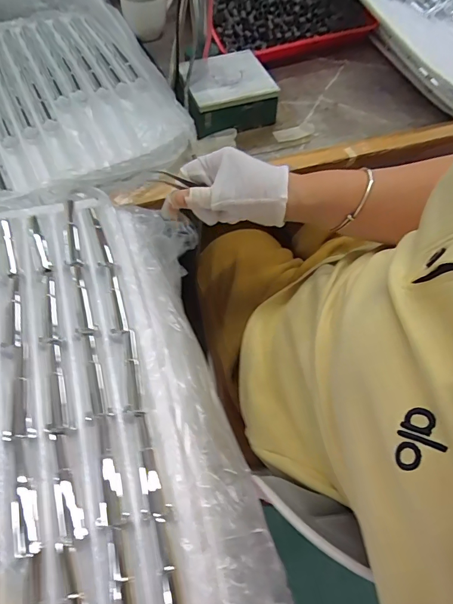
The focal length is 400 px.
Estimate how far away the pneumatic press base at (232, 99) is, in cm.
60.4
